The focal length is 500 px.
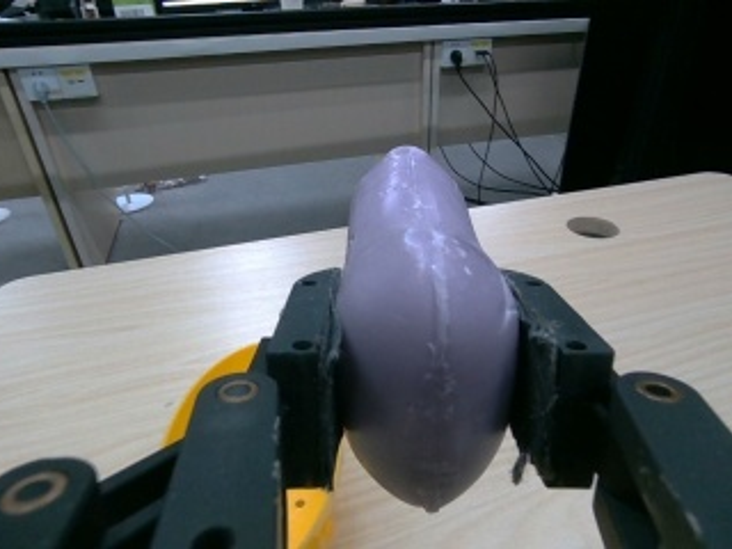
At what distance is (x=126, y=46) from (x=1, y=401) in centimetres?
131.9

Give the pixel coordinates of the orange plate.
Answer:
(184, 415)

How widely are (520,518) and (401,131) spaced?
1.758 meters

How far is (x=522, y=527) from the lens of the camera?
8.95 inches

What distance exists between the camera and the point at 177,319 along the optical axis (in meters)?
0.378

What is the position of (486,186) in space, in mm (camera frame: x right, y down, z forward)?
(545, -398, 2236)

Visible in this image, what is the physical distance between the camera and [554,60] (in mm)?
1811

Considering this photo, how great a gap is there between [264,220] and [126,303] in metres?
2.029

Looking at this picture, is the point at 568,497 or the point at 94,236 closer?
the point at 568,497

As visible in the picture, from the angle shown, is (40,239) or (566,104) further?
(40,239)

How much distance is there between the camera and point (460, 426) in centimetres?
7.4

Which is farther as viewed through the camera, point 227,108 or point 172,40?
point 227,108

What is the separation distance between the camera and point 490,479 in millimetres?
250

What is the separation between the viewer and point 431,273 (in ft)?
0.249

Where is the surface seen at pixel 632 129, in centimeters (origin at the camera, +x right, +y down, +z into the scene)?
(80.1, -43.6, 146.5)

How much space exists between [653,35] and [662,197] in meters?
1.068

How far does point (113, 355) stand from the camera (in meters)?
0.343

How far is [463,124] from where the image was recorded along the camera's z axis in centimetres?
189.1
